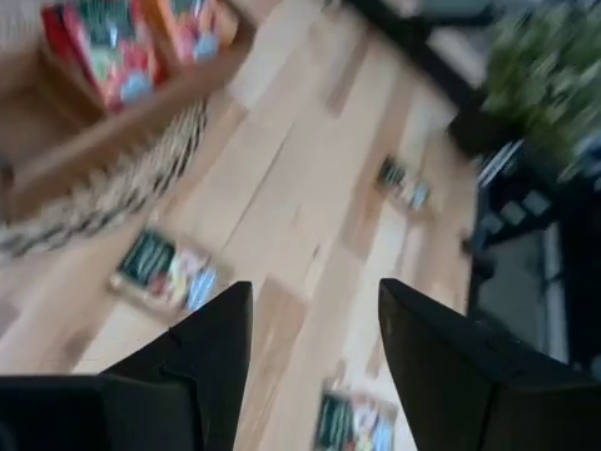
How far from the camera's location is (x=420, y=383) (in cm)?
8.2

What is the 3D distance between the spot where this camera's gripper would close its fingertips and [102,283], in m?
0.21

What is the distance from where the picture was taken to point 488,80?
1.629ft

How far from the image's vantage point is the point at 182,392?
0.178 ft

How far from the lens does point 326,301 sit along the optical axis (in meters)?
0.36

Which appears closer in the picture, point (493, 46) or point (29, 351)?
point (29, 351)

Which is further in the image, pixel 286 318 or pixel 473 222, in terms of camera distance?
pixel 473 222

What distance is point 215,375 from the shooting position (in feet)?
0.22

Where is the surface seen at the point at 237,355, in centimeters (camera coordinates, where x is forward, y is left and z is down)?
(8.4, 1.3, 2.7)

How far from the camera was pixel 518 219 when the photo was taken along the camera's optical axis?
759mm

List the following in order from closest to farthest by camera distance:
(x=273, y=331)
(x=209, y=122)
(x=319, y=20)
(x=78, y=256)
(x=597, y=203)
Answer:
(x=78, y=256) < (x=273, y=331) < (x=209, y=122) < (x=319, y=20) < (x=597, y=203)

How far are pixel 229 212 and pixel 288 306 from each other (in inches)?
3.64

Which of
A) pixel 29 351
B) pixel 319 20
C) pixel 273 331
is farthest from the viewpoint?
pixel 319 20

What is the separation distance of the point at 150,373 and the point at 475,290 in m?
0.49

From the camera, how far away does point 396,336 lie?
9.3 cm

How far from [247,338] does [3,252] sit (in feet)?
0.71

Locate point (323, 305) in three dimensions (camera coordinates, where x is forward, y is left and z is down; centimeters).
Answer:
(35.8, -2.0, 7.0)

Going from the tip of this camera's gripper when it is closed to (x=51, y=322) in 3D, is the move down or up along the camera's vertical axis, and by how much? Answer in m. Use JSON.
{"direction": "down", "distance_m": 0.039}

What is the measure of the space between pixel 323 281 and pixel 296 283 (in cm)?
3.0

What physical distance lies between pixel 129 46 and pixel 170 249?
0.479 feet

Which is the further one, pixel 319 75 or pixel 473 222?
pixel 473 222

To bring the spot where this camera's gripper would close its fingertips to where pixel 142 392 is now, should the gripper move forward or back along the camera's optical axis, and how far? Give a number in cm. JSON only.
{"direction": "back", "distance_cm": 6.8}

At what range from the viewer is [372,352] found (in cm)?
36.8

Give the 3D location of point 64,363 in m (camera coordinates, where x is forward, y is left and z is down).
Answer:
(0.234, 0.141, 0.083)

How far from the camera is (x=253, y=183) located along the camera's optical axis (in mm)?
365

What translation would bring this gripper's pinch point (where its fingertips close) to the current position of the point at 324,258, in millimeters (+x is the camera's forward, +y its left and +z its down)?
(269, -17, 11)

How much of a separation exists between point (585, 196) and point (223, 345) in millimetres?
784
